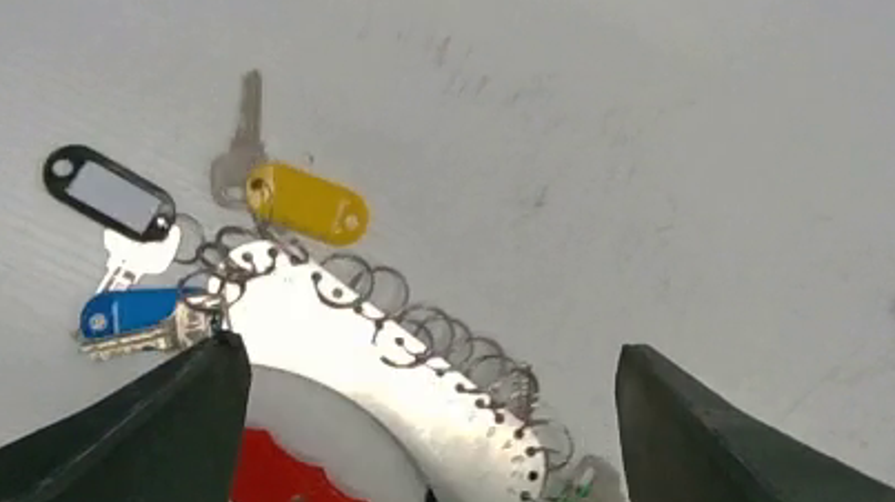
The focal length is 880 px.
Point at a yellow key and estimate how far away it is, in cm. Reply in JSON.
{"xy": [314, 205], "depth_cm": 33.4}
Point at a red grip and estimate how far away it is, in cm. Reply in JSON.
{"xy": [285, 494], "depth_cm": 31.9}
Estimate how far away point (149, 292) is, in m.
0.31
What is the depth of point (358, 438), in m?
0.33
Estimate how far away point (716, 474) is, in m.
0.09
